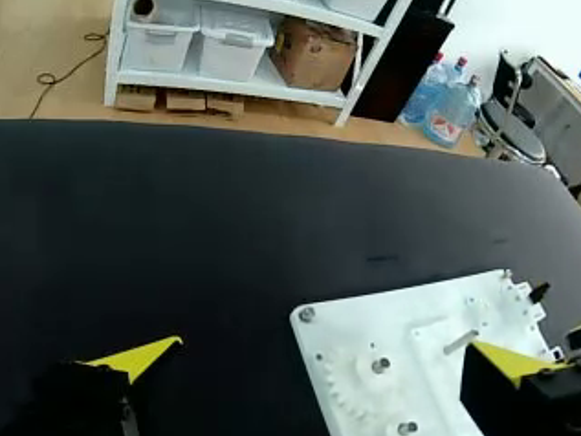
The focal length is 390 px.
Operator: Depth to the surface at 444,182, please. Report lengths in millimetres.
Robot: Its depth is about 529 millimetres.
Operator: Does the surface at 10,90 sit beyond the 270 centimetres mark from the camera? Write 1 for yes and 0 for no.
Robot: 0
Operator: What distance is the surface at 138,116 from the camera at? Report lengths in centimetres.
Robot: The surface at 138,116 sits about 143.9 centimetres away.
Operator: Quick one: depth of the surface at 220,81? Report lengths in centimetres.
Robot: Estimated at 147.8 centimetres.
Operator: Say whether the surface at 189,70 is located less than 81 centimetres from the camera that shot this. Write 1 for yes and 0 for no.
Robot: 0
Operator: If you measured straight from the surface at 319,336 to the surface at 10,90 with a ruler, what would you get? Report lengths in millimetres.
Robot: They're about 1641 millimetres apart.
